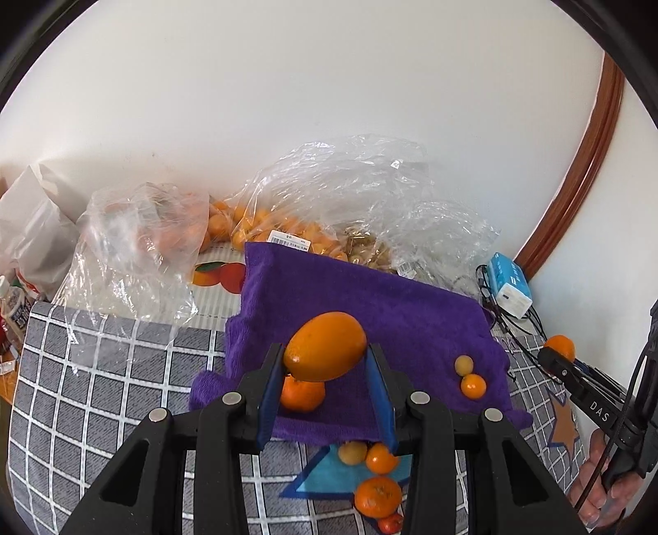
**Towing the small orange at pixel [380, 461] and the oval orange fruit at pixel [330, 344] away from the lens together, is the small orange at pixel [380, 461] the trailing one?**
no

**Would a stick that only spans the distance from the camera to the oval orange fruit at pixel [330, 344] be long enough to touch the small orange at pixel [380, 461] from the camera?**
no

